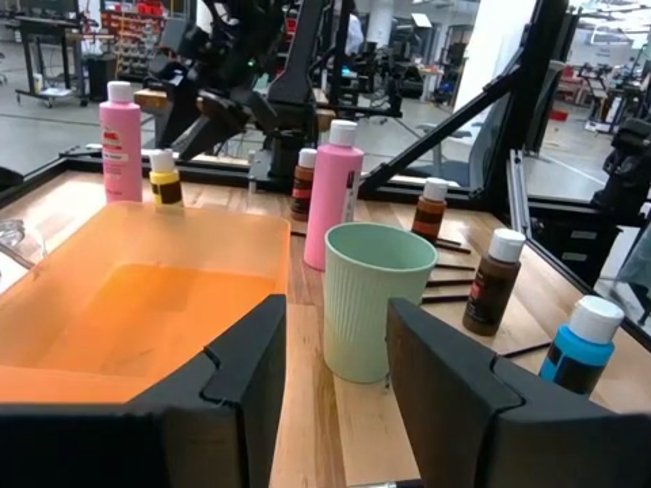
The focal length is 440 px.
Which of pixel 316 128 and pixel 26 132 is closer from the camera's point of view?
pixel 316 128

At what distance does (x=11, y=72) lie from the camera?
4276mm

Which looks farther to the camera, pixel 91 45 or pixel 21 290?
pixel 91 45

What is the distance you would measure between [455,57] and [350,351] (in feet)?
14.663

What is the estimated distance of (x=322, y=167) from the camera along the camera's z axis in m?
0.492

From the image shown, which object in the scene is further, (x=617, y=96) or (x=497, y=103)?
(x=617, y=96)

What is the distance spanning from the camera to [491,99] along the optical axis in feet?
2.627

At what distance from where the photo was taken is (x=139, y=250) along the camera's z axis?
0.490 m

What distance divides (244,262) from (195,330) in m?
0.115

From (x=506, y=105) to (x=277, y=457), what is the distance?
2.453 feet

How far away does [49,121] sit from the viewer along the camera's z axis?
139.23 inches

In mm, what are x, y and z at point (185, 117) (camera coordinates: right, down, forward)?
(-168, -152, 516)

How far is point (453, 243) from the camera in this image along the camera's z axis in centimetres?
73.9

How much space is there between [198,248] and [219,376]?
0.445 metres

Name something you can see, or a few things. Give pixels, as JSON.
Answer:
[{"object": "green cup", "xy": [379, 302]}]

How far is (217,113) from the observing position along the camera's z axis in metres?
0.502

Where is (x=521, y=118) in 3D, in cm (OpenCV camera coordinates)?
(34.9, -22.4, 80.7)

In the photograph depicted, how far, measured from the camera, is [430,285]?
594 millimetres
